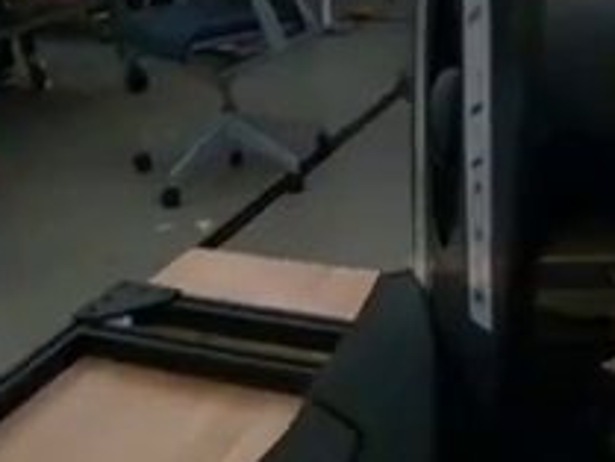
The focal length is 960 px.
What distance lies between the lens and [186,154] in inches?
128.30

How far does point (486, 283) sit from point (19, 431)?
633 millimetres

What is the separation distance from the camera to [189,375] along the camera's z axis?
0.70 metres

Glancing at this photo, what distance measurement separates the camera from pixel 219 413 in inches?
26.01

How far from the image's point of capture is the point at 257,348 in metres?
0.70

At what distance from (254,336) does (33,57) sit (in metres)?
3.96

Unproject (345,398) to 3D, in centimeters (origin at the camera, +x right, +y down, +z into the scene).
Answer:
(0.3, 1.3, 7.7)

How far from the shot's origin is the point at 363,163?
321.8 centimetres

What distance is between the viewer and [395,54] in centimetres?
428.0

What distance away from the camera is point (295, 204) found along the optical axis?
296.1 cm

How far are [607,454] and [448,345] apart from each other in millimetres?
27

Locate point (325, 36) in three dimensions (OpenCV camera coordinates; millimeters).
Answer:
(93, -967, 4679)

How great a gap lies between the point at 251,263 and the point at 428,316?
0.76 meters

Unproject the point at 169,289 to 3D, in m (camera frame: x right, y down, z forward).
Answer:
(-0.111, 0.047, 0.786)

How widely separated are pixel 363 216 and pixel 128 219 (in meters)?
0.74

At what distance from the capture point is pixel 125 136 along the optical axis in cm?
375.0

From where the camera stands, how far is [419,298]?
0.328 feet
